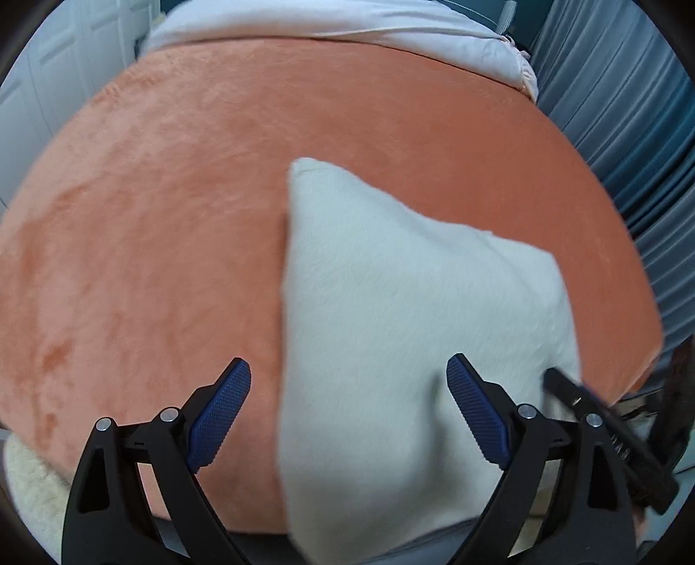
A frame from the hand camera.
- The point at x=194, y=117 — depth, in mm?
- 302 mm
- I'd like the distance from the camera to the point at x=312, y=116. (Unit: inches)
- 13.4 in
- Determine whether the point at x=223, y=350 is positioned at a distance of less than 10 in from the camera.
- yep
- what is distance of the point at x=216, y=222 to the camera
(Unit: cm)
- 23.1 cm
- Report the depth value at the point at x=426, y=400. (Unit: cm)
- 12.3 cm
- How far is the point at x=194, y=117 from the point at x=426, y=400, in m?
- 0.453 m
